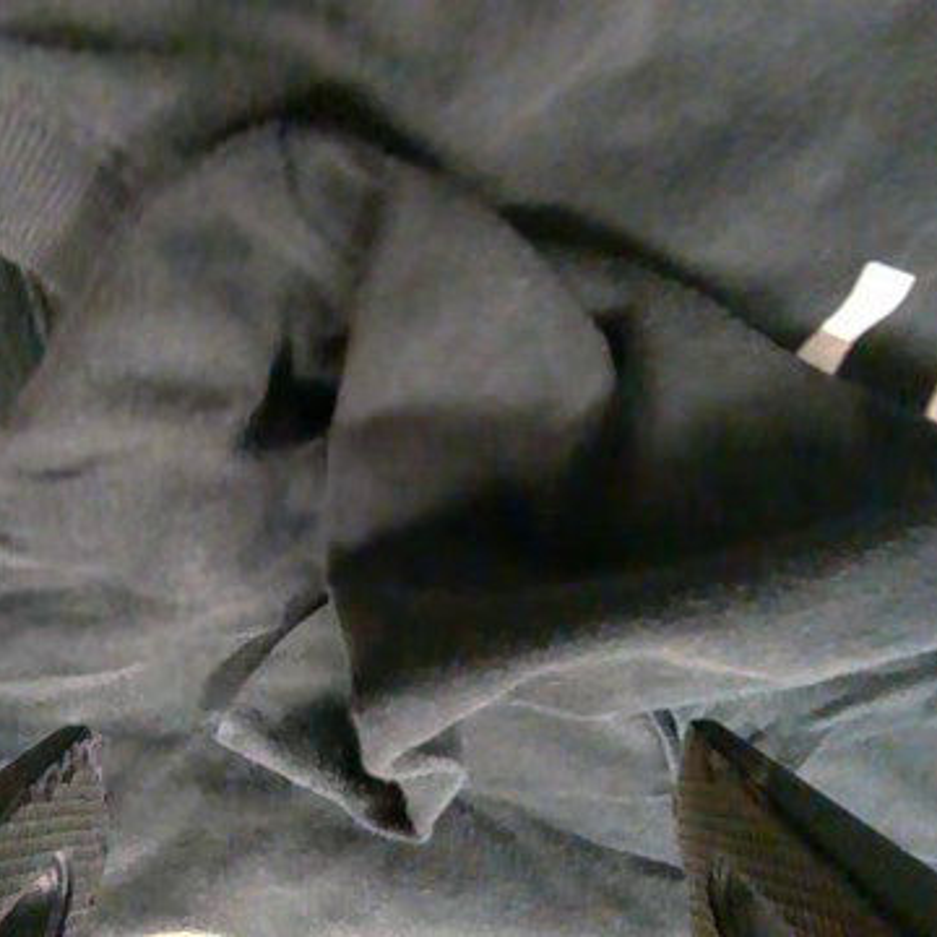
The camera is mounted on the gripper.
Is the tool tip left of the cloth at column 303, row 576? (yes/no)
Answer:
no
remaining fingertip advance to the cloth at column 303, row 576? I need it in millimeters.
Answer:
Roughly 49 mm.
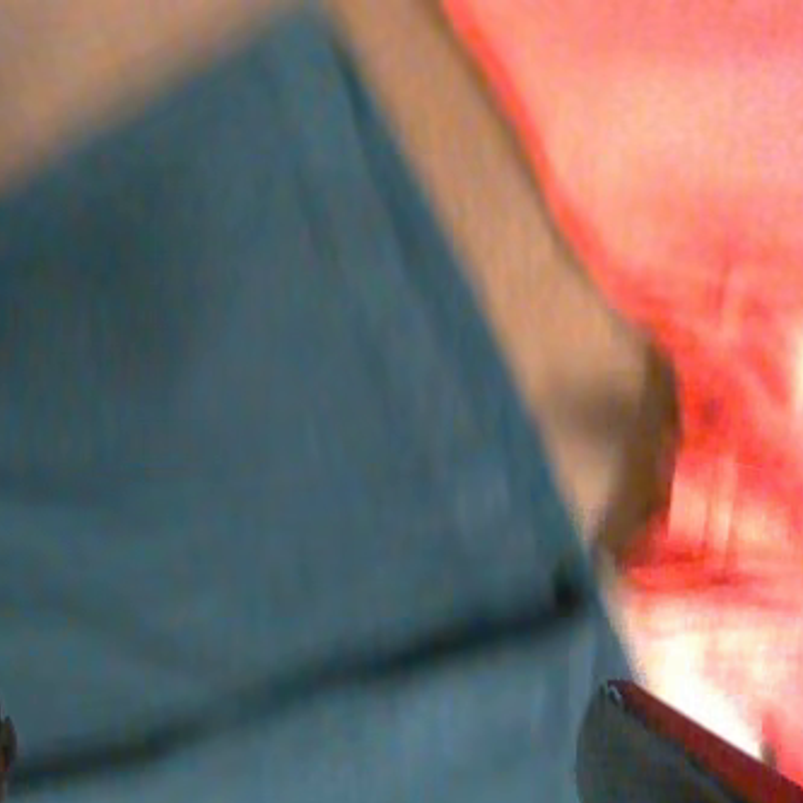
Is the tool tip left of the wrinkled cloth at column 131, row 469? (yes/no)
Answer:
no
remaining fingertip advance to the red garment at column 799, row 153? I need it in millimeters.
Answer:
Roughly 170 mm.
